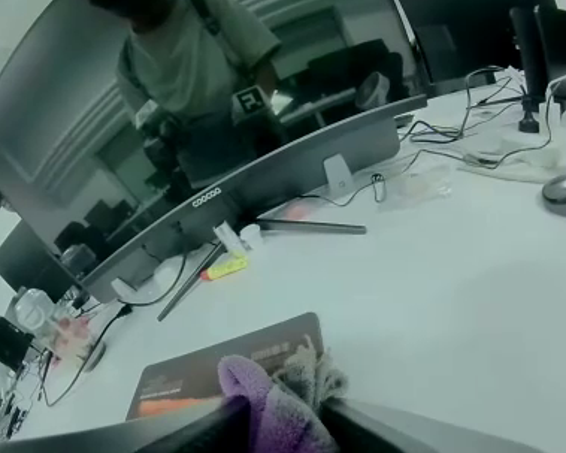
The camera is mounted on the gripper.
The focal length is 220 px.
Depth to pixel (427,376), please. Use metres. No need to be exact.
roughly 0.10 metres
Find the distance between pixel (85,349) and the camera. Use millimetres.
roughly 292 millimetres
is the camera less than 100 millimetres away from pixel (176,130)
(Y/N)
N
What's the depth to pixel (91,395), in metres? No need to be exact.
roughly 0.23 metres
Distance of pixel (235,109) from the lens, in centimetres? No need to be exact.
roughly 26 centimetres
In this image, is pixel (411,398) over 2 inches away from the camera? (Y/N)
Y
